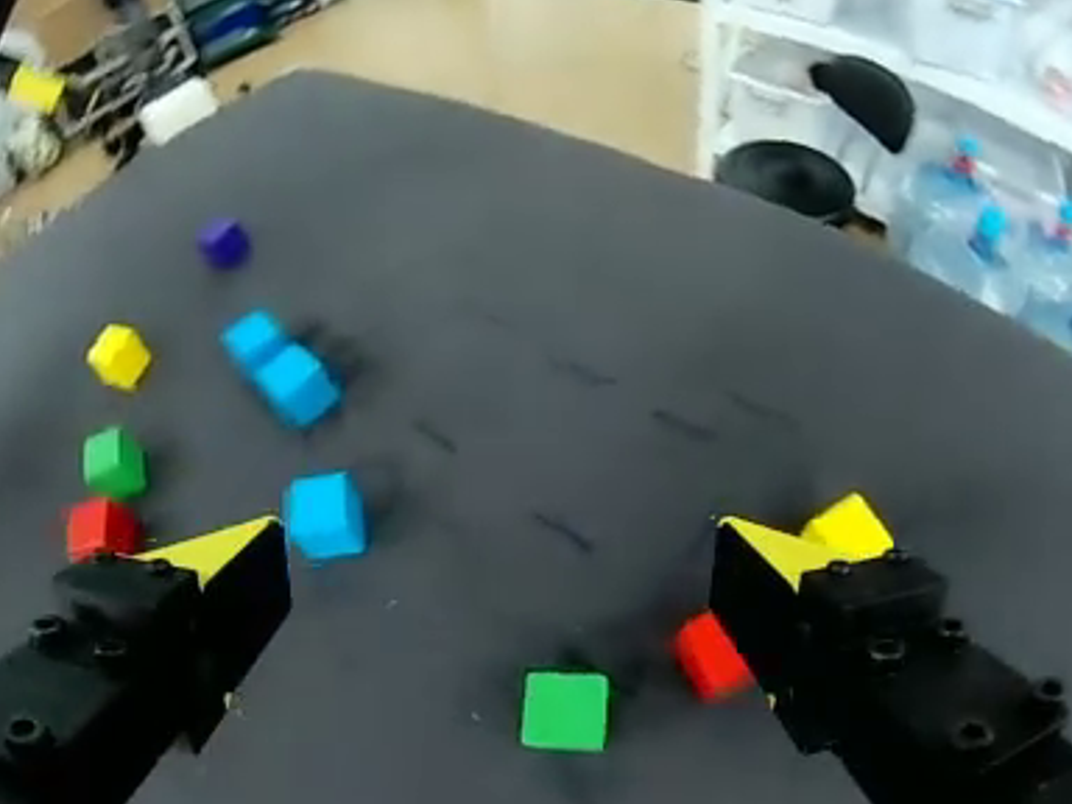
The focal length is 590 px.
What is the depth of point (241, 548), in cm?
8.7
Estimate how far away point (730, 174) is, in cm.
113.5
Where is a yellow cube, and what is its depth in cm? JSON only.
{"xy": [121, 355], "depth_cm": 34.6}
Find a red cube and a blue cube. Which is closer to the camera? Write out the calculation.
Red cube: at (710, 660), depth: about 18.7 cm
Blue cube: at (294, 383), depth: about 30.8 cm
Comparison: 18.7 < 30.8
Answer: red cube
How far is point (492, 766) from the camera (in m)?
0.189
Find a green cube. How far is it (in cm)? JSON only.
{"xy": [568, 702], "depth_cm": 18.3}
